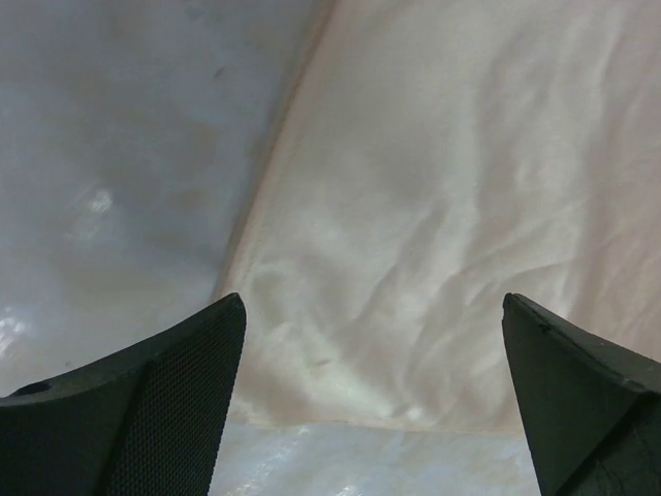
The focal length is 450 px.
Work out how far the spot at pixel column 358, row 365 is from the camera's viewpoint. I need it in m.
It's about 0.205 m away.
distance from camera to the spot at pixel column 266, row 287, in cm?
The camera is 17.2 cm from the spot at pixel column 266, row 287.
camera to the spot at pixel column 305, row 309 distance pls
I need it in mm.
Roughly 182 mm.
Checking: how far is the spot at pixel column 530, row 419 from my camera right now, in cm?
11.8 cm or so.
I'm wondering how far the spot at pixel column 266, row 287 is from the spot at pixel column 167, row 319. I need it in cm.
Somewhere around 3.7 cm.
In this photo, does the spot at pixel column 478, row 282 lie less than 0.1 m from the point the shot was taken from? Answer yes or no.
no
